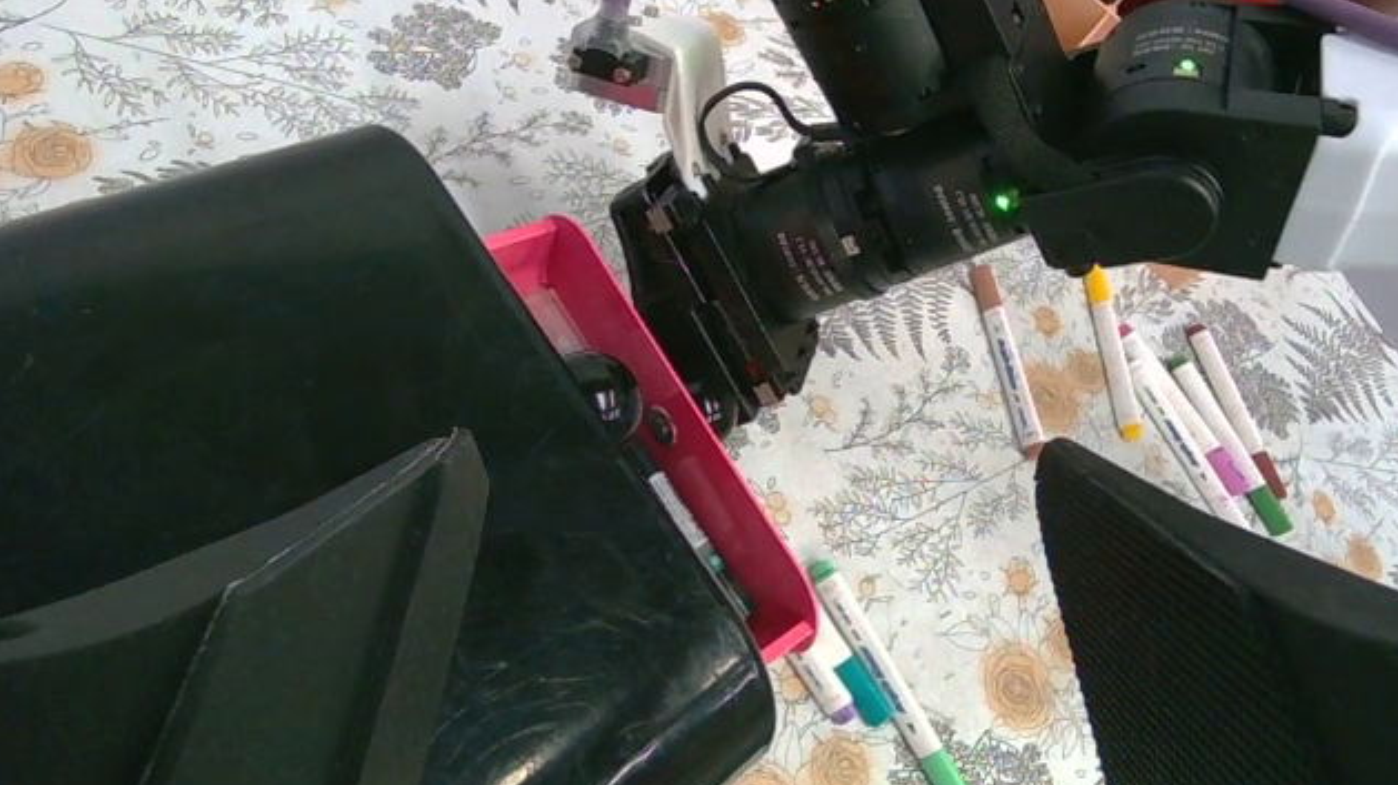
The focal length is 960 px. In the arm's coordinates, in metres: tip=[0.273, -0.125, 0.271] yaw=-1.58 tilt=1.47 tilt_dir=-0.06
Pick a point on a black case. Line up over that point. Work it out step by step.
Black case: pixel (156, 454)
Going straight down, the gripper lands at: (615, 594)
Gap right in the image ~ -0.095 m
Gap up in the image ~ 0.015 m
Image right, in the arm's axes = (cos(yaw), sin(yaw)) = (cos(-1.58), sin(-1.58)) = (-0.009, -1.000)
Image up, in the arm's axes = (-sin(yaw), cos(yaw)) = (1.000, -0.009)
Move = gap right * image right + gap up * image up = -0.095 * (-0.009, -1.000) + 0.015 * (1.000, -0.009) = (0.016, 0.095) m
Target = tip + move = (0.273, -0.125) + (0.016, 0.095) = (0.289, -0.030) m
Distance to move = sqrt(0.016**2 + 0.095**2) = 0.096 m
Already lined up (within 0.02 m)? 0.096 >= 0.02, so no
